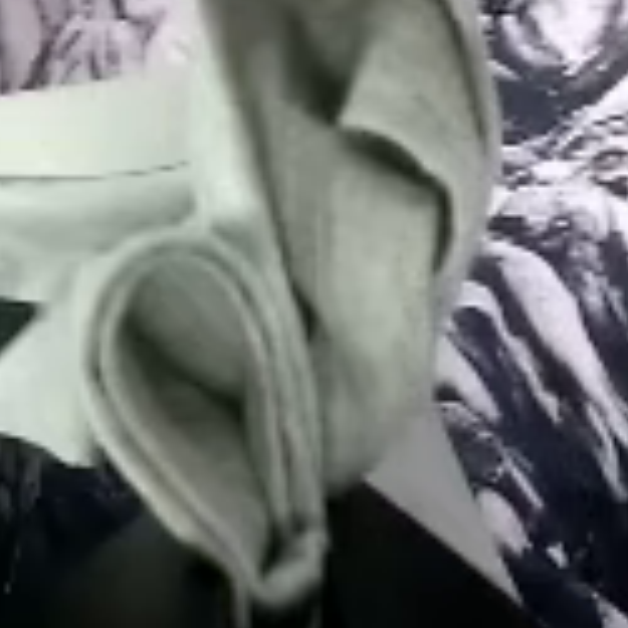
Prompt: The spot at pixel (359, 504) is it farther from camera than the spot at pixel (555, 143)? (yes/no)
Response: no

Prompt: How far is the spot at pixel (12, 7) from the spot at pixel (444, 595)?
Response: approx. 52.9 cm

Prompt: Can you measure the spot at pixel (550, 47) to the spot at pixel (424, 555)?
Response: approx. 28.2 cm

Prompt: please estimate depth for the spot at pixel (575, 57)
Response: approx. 37.3 cm

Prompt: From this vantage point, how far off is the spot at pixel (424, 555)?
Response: approx. 12.8 cm

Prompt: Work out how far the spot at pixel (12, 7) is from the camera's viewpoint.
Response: approx. 58.3 cm

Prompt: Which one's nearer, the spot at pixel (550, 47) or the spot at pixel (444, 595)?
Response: the spot at pixel (444, 595)

